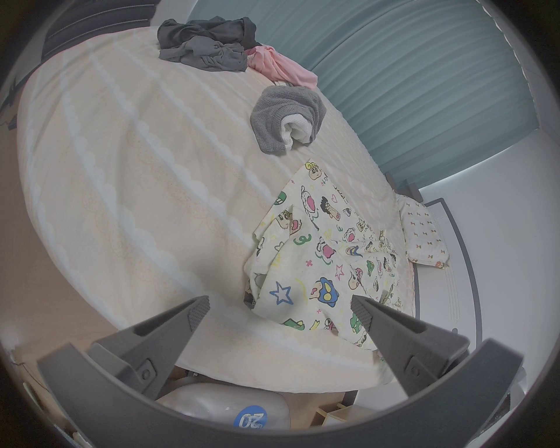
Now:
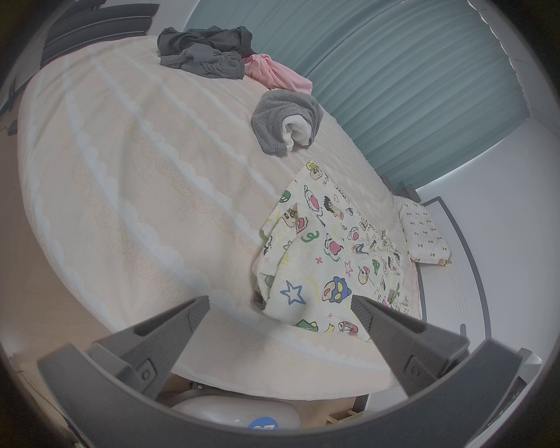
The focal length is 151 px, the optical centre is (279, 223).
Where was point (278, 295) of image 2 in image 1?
[267, 295]
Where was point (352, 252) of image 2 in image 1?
[345, 254]
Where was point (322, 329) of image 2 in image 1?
[307, 328]
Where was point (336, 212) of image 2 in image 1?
[333, 213]
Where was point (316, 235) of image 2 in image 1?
[308, 239]
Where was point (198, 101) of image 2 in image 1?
[196, 98]
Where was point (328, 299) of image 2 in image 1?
[315, 298]
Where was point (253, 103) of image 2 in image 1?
[254, 98]
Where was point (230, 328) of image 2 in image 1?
[220, 326]
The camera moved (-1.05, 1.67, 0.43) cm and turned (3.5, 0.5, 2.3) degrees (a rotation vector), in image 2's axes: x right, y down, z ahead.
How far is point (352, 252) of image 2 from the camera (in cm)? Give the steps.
In image 1: (345, 254)
Lens distortion: too large to triangulate
Estimated depth ≈ 27.7 cm
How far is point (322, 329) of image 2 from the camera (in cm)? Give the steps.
In image 1: (307, 328)
Lens distortion: too large to triangulate
Estimated depth ≈ 14.9 cm
